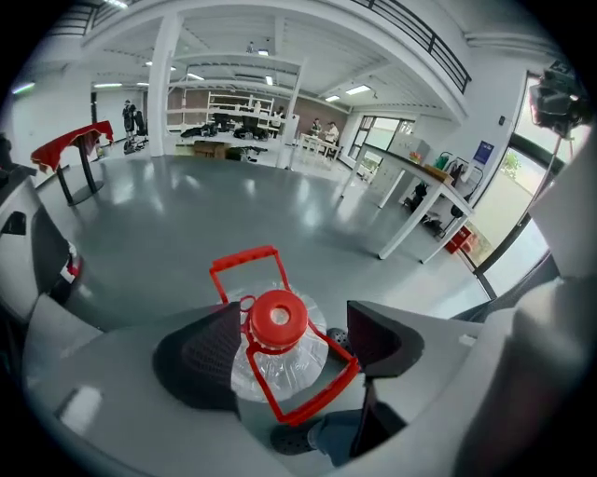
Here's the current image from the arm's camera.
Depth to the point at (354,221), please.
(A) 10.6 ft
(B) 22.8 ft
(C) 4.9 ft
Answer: (C)
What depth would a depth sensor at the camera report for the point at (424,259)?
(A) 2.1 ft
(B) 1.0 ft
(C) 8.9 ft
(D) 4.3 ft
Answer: (D)
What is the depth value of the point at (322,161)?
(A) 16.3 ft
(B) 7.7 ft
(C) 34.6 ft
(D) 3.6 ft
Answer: (A)
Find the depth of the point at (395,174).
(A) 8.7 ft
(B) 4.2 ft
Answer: (A)
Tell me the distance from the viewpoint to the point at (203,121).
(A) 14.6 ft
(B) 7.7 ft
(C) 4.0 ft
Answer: (A)
